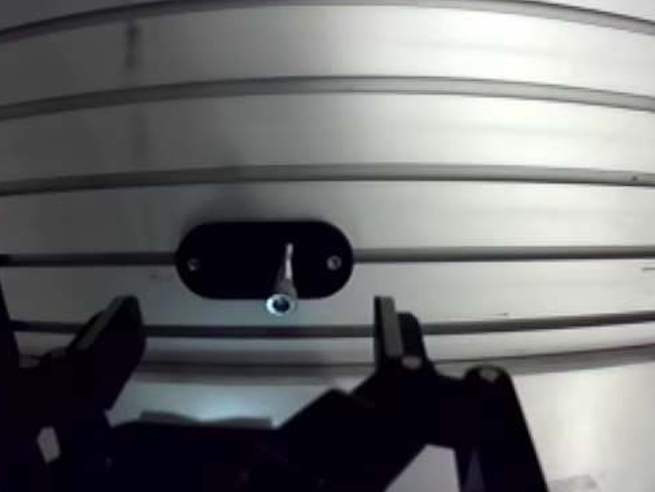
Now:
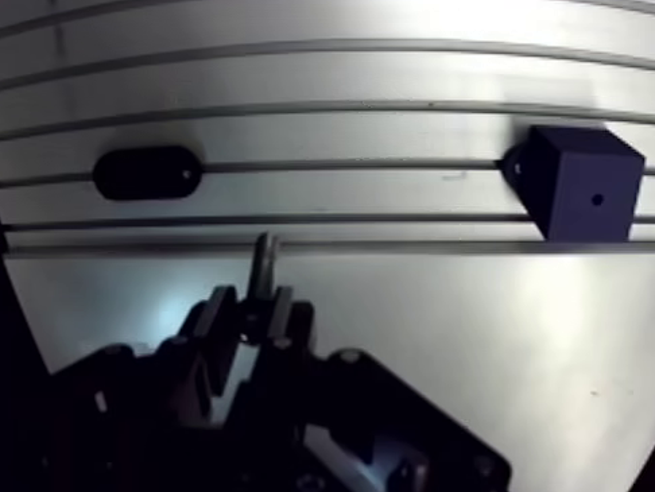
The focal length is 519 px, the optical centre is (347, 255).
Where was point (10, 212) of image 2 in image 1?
[24, 304]
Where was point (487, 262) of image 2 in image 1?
out of view
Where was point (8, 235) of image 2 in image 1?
[20, 336]
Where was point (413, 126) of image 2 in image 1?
[622, 204]
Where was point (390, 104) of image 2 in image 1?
[599, 176]
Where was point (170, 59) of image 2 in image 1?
[314, 90]
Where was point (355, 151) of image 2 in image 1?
[556, 236]
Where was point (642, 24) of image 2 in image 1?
out of view
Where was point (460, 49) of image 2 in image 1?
out of view
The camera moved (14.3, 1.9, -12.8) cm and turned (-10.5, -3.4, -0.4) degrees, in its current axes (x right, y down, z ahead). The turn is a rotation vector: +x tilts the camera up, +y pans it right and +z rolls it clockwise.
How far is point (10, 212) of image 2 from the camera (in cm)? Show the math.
Same point in image 1: (24, 304)
Lens distortion: too large to triangulate
Depth by eye ≈ 45.1 cm
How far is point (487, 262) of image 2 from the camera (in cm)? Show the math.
Same point in image 1: out of view, so can't triangulate
Depth by eye ≈ 46.1 cm
